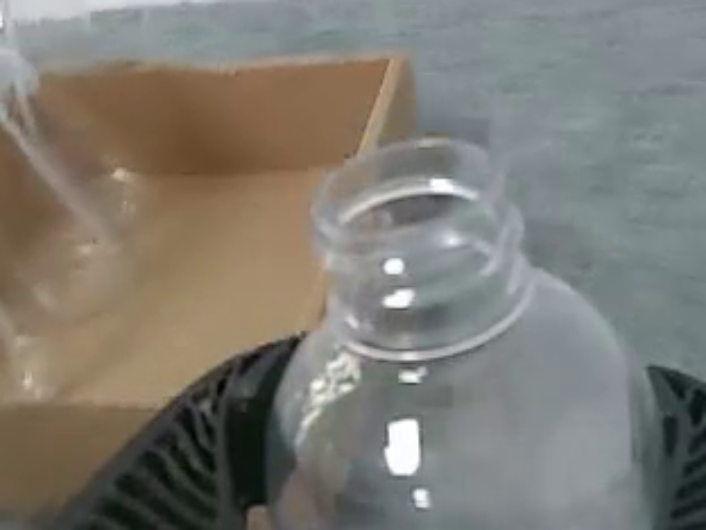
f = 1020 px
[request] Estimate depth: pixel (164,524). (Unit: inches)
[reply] 4.0 in
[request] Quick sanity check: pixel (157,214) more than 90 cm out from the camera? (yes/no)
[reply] No
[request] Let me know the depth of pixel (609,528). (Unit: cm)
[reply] 10.9 cm
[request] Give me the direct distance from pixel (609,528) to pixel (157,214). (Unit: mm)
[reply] 306 mm
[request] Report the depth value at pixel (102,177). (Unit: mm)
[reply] 385 mm
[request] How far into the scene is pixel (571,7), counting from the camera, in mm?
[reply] 439 mm
